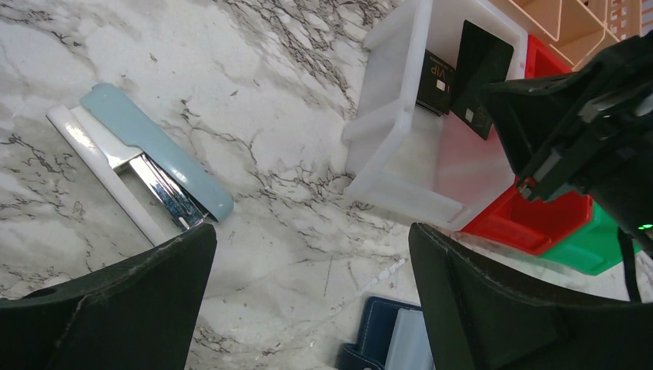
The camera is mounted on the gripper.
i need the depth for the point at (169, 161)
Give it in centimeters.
19.4 cm.

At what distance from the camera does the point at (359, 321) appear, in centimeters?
27.6 cm.

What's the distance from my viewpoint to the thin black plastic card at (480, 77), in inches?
11.0 in.

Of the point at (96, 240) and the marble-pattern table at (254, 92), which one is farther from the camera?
The marble-pattern table at (254, 92).

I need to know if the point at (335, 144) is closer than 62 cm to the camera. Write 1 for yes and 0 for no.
1

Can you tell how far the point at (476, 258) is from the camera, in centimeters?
10.0 cm.

